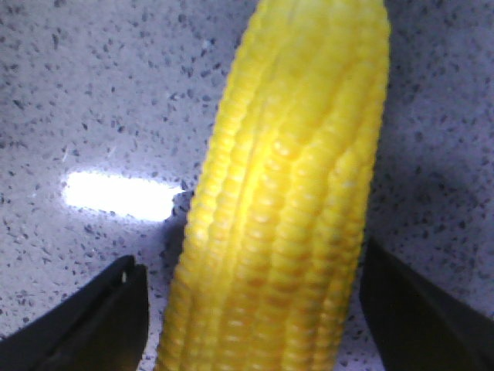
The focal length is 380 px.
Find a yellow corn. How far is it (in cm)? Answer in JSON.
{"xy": [259, 291], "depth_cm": 9.2}
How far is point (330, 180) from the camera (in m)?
0.09
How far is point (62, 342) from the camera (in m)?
0.07
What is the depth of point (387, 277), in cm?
9.7
